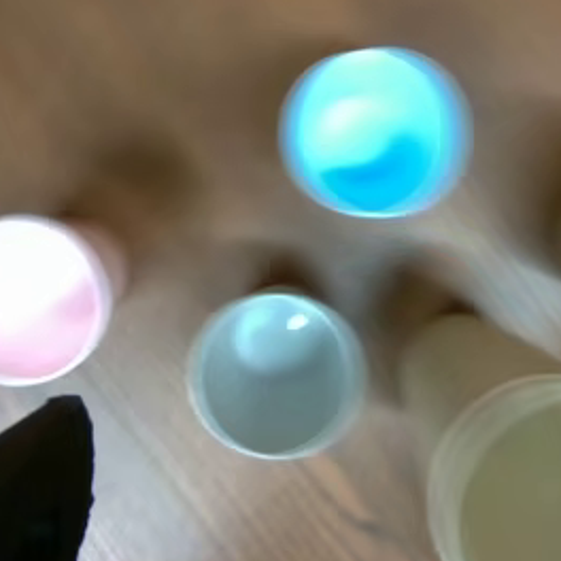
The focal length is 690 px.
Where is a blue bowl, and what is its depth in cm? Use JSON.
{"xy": [372, 111], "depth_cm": 39.2}
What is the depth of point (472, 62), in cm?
40.3
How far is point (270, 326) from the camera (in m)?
0.399
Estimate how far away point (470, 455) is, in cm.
23.6
